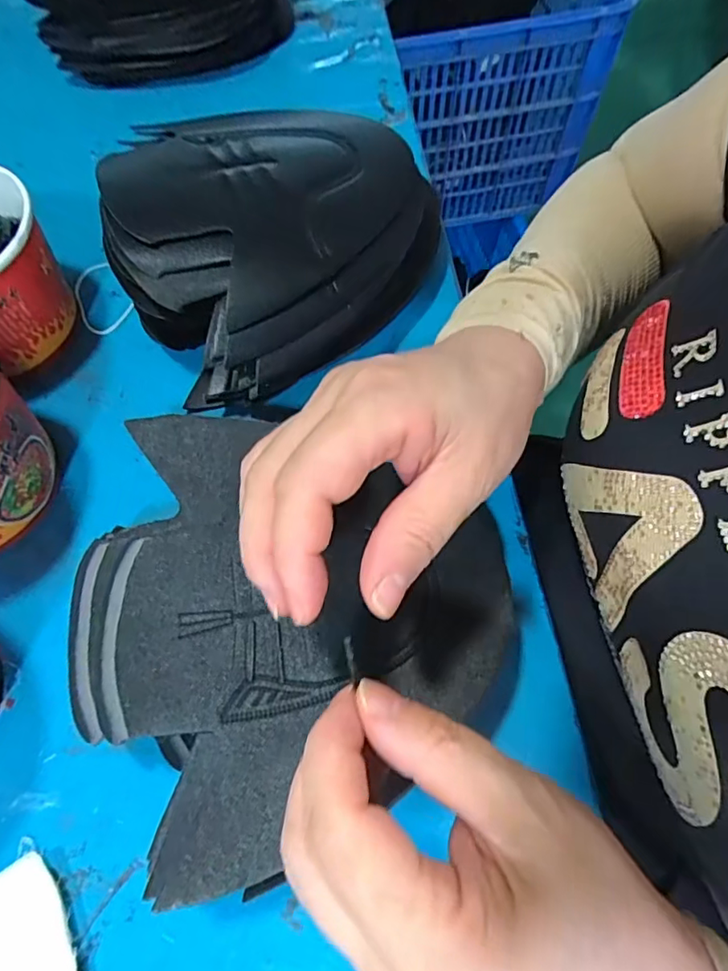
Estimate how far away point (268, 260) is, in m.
0.308
